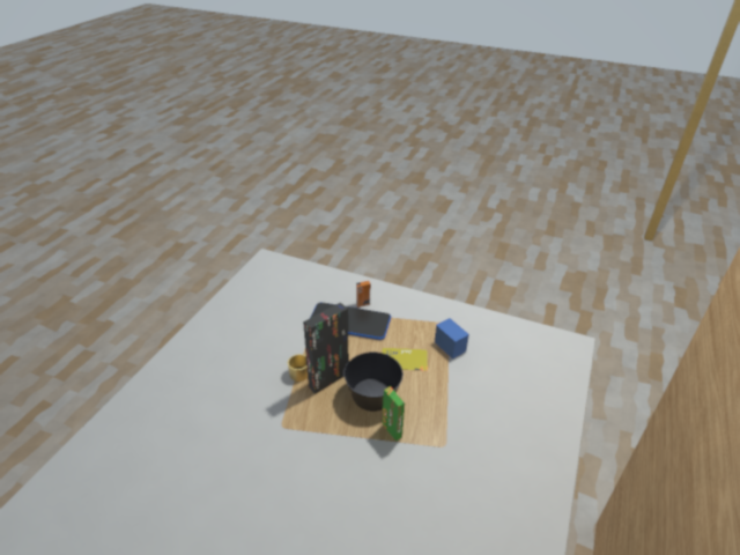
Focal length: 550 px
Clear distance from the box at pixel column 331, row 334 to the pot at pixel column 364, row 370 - 15 mm
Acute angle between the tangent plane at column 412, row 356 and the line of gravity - 90 deg
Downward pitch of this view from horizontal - 38 deg
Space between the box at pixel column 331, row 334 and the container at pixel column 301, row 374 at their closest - 18 mm
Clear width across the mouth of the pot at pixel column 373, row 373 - 100 mm
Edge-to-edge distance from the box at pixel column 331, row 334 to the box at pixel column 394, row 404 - 124 mm
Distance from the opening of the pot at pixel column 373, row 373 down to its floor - 55 mm
